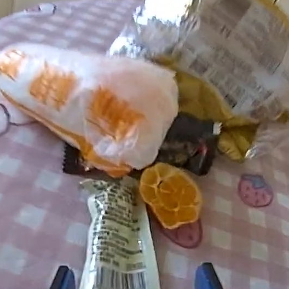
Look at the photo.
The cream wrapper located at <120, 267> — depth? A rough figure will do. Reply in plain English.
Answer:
Relative to the camera, the cream wrapper located at <120, 267> sits at a depth of 138mm.
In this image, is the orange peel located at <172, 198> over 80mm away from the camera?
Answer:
yes
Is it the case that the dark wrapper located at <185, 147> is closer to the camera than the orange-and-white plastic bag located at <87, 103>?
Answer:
no
